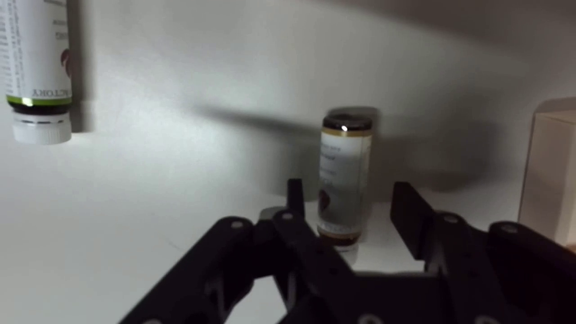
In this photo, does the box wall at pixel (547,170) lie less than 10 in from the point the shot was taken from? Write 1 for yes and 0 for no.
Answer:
1
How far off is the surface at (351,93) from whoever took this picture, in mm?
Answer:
166 mm
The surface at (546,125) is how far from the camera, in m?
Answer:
0.172 m
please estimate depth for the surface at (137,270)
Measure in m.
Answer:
0.196 m
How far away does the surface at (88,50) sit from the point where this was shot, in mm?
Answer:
154 mm
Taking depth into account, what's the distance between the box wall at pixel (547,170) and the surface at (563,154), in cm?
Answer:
1.2 cm
